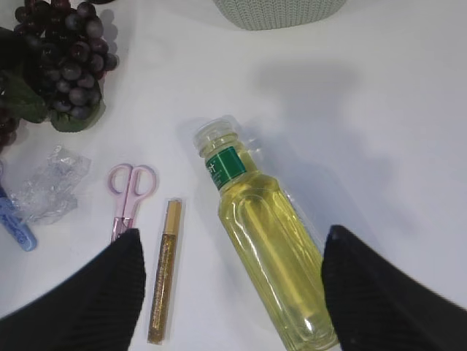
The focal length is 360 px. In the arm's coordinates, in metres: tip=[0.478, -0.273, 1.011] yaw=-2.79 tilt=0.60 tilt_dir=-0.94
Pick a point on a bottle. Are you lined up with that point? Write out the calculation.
Bottle: pixel (278, 252)
Where the gripper would land if lowered vertically: (267, 222)
Offset right in the picture ~ 0.008 m
Offset up in the picture ~ -0.023 m
Picture right, in the arm's axes = (cos(yaw), sin(yaw)) = (cos(-2.79), sin(-2.79)) = (-0.939, -0.344)
Picture up, in the arm's axes = (-sin(yaw), cos(yaw)) = (0.344, -0.939)
Move = offset right * picture right + offset up * picture up = 0.008 * (-0.939, -0.344) + (-0.023) * (0.344, -0.939) = (-0.015, 0.019) m
New position = tip + move = (0.478, -0.273) + (-0.015, 0.019) = (0.463, -0.254) m
Distance to move = sqrt((-0.015)**2 + 0.019**2) = 0.024 m
Lined up (within 0.02 m)? 0.024 >= 0.02, so no
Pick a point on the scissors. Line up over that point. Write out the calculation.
Scissors: pixel (128, 199)
Where the gripper would land if lowered vertically: (267, 222)
Offset right in the picture ~ -0.143 m
Offset up in the picture ~ 0.023 m
Picture right, in the arm's axes = (cos(yaw), sin(yaw)) = (cos(-2.79), sin(-2.79)) = (-0.939, -0.344)
Picture up, in the arm's axes = (-sin(yaw), cos(yaw)) = (0.344, -0.939)
Move = offset right * picture right + offset up * picture up = -0.143 * (-0.939, -0.344) + 0.023 * (0.344, -0.939) = (0.142, 0.028) m
New position = tip + move = (0.478, -0.273) + (0.142, 0.028) = (0.620, -0.245) m
Distance to move = sqrt(0.142**2 + 0.028**2) = 0.145 m
Lined up to begin with (within 0.02 m)? 0.145 >= 0.02, so no
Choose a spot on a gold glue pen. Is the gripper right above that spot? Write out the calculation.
Gold glue pen: pixel (163, 287)
Where the gripper would land if lowered vertically: (267, 222)
Offset right in the picture ~ -0.100 m
Offset up in the picture ~ -0.059 m
Picture right, in the arm's axes = (cos(yaw), sin(yaw)) = (cos(-2.79), sin(-2.79)) = (-0.939, -0.344)
Picture up, in the arm's axes = (-sin(yaw), cos(yaw)) = (0.344, -0.939)
Move = offset right * picture right + offset up * picture up = -0.100 * (-0.939, -0.344) + (-0.059) * (0.344, -0.939) = (0.074, 0.090) m
New position = tip + move = (0.478, -0.273) + (0.074, 0.090) = (0.552, -0.183) m
Distance to move = sqrt(0.074**2 + 0.090**2) = 0.117 m
Lined up (within 0.02 m)? 0.117 >= 0.02, so no
